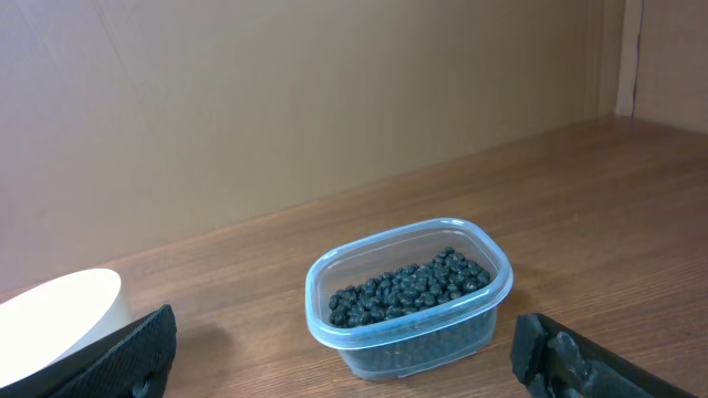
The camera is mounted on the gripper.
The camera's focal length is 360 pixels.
i need the depth for the spot at 586,49
[centimeters] Leave out the unit. -> 58.9
If I drew a straight line from the spot at 361,265 to the spot at 279,369, how long would it be (centimeters)? Leave out the unit. -> 12.0
Which is farther from the spot the photo was taken from, the spot at 361,265 or the spot at 212,110? -> spot at 212,110
Based on this photo, what's the distance between the spot at 370,366 and the spot at 387,101 (centimeters)? Leave out the unit. -> 42.8
Which is closest to the camera between the spot at 387,101 and the spot at 279,369? -> spot at 279,369
Which one is farther, camera-wise: the spot at 524,309 or the spot at 370,366? -> spot at 524,309
